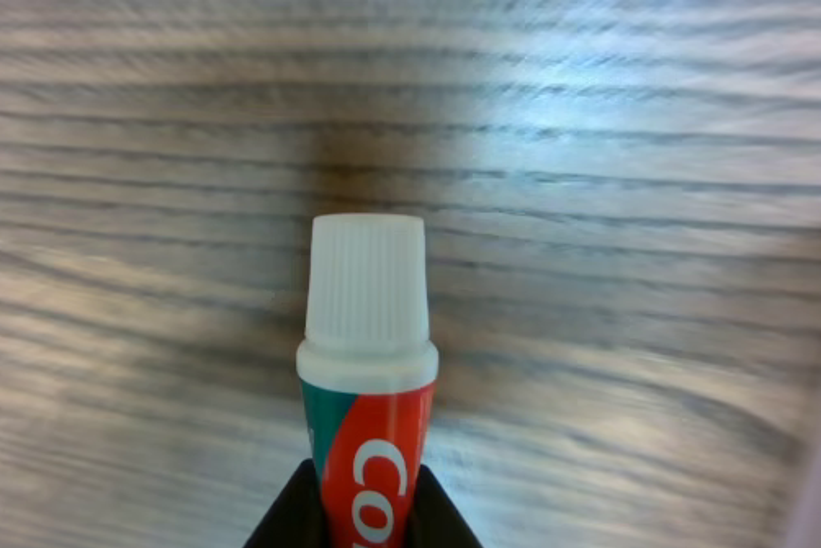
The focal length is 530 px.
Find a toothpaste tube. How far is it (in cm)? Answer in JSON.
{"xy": [365, 360], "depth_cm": 7.4}
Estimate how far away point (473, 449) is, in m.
0.110
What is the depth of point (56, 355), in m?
0.111
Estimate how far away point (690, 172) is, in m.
0.096
